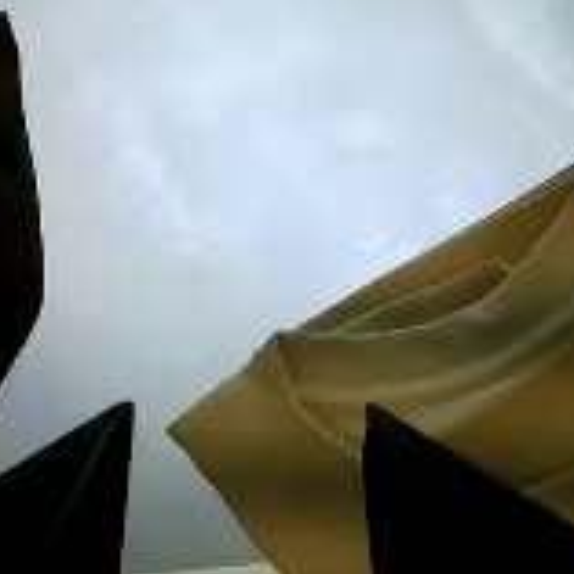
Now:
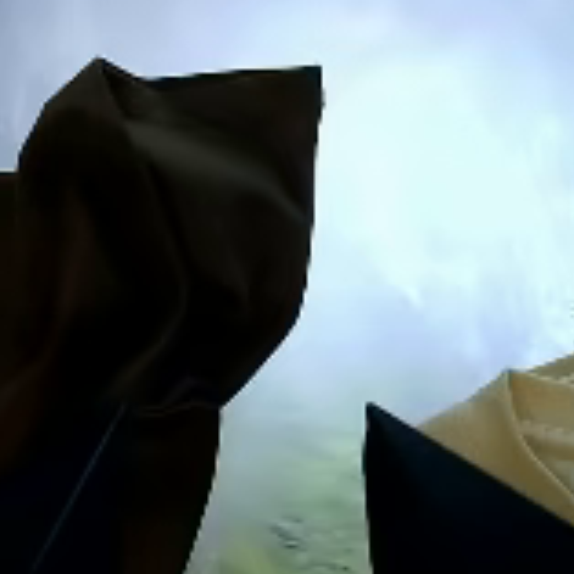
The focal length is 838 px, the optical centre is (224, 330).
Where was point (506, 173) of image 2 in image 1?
[243, 104]
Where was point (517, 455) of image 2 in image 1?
[299, 422]
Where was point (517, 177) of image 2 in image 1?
[256, 107]
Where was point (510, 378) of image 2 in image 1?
[279, 339]
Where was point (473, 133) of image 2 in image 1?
[200, 61]
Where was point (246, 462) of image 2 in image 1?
hidden
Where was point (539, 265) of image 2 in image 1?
[294, 205]
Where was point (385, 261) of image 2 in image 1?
[127, 225]
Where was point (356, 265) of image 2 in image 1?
[95, 234]
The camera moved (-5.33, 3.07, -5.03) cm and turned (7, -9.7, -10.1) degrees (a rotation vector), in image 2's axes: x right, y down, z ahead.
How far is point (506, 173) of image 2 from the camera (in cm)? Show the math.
Match in image 1: (243, 104)
Lens distortion: small
Without the rotation = (243, 104) rotated by (-7, 9.7, 10.1) degrees = (415, 226)
Shift in x = 415 − 506 = -91 px
Pixels from centre = 415 − 224 = 191 px
Depth = (focal length × move right − pixels from centre × move ahead) / shift = (838 × (-5.33) − 191 × (-5.03)) / (-91) = (-4466.54 − (-960.73)) / (-91) = -3505.81 / (-91) = 38.5 cm
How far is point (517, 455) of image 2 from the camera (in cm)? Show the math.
Match in image 1: (299, 422)
Lens distortion: small
Without the rotation = (299, 422) rotated by (-7, 9.7, 10.1) degrees = (421, 557)
Shift in y = 557 − 455 = 102 px
Pixels from centre = 557 − 330 = 227 px
Depth = (focal length × move down − pixels from centre × move ahead) / shift = (838 × 3.07 − 227 × (-5.03)) / 102 = (2572.66 − (-1141.81)) / 102 = 3714.47 / 102 = 36.4 cm
